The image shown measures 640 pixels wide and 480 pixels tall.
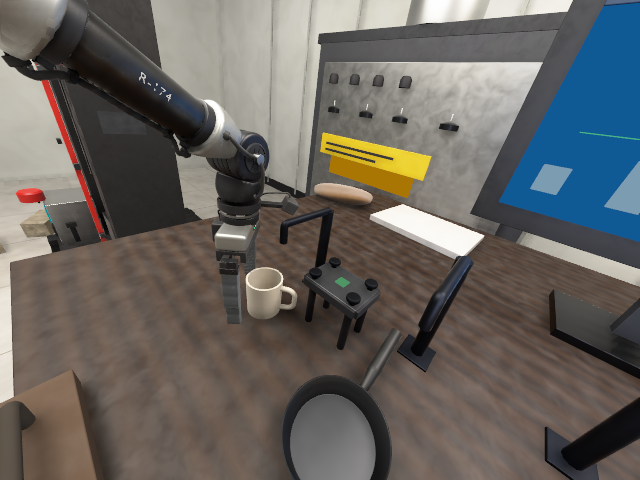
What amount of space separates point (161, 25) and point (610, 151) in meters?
4.57

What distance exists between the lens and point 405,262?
2.551 feet

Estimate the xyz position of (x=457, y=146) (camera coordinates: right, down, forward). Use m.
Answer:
(0.670, -0.455, 1.130)

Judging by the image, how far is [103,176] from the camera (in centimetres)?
116.4

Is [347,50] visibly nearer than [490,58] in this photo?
No

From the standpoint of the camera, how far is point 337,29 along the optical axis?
235.0cm

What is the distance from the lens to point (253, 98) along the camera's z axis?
3.49 m

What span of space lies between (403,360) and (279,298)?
27.7 cm

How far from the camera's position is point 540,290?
738mm

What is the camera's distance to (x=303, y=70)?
2.76 meters

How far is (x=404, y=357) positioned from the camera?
46.2 centimetres

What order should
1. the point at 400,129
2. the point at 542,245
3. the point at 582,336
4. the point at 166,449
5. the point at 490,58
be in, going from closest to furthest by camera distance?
the point at 166,449 → the point at 582,336 → the point at 490,58 → the point at 400,129 → the point at 542,245

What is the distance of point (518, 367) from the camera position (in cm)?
47.7

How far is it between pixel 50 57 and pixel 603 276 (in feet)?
4.85

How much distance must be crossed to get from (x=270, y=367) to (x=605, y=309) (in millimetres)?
986

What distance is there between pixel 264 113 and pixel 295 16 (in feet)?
3.84

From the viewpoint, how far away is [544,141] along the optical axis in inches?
20.84

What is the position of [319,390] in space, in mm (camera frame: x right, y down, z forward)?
(-1, 242, 374)

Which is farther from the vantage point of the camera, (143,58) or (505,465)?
(505,465)

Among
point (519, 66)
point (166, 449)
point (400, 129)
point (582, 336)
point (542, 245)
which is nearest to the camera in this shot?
point (166, 449)

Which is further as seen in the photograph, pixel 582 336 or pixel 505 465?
pixel 582 336

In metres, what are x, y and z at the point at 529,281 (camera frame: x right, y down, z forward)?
(0.702, 0.139, 0.777)

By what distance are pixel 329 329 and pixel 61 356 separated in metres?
0.46
